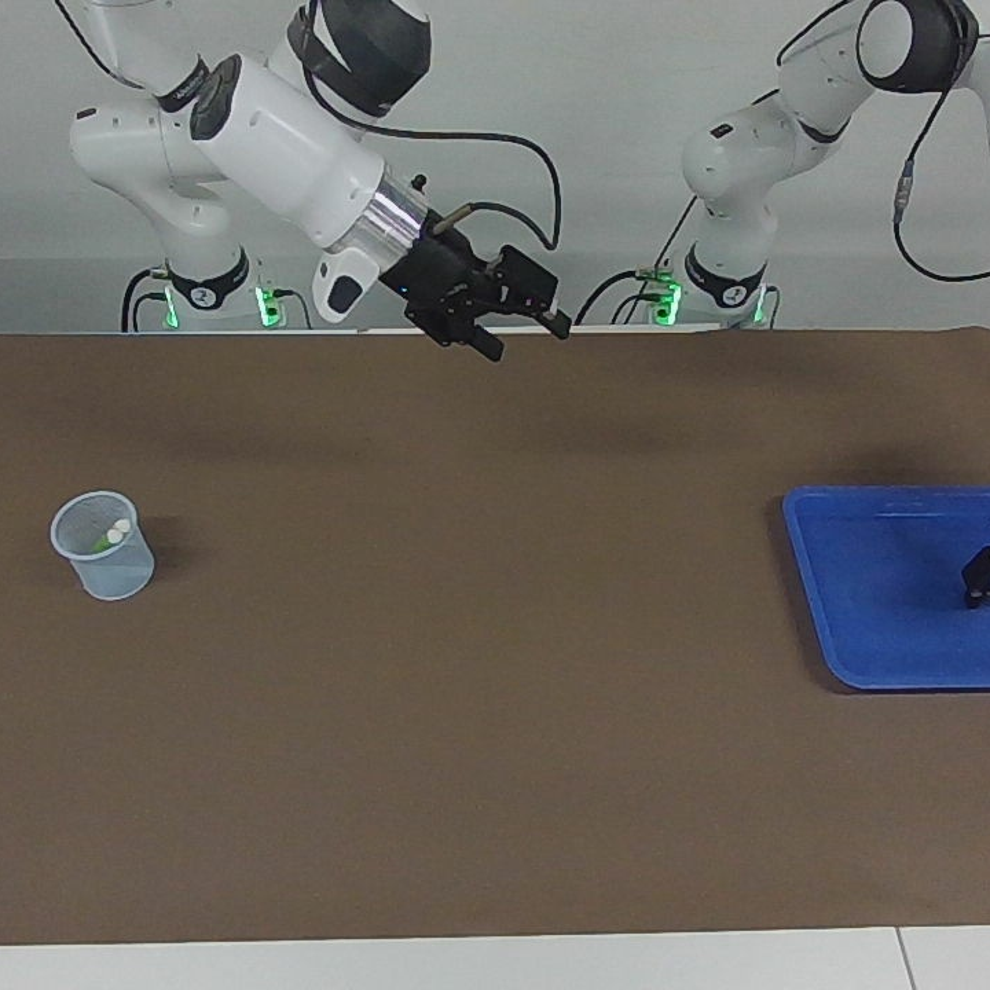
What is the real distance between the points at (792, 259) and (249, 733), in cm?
165.0
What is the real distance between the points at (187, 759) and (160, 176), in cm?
74.7
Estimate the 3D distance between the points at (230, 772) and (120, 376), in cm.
60.2
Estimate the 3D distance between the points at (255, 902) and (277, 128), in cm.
67.8
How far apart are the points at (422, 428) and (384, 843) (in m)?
0.532
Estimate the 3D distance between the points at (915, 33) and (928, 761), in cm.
72.3
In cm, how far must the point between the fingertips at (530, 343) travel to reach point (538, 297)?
9.1
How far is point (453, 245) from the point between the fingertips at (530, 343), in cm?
14.1
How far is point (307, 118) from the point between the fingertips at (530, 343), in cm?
28.8
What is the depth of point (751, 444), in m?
1.129
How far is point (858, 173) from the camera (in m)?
1.778
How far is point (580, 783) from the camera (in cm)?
86.8
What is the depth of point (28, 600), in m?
0.975
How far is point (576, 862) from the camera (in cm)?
82.4
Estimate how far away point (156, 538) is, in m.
1.028
